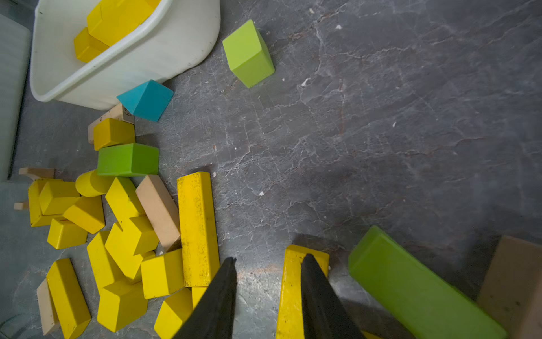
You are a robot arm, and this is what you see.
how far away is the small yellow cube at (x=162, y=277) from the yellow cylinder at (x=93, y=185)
5.7 inches

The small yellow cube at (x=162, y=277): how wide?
1.4 inches

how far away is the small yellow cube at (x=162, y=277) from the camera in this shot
6.2 inches

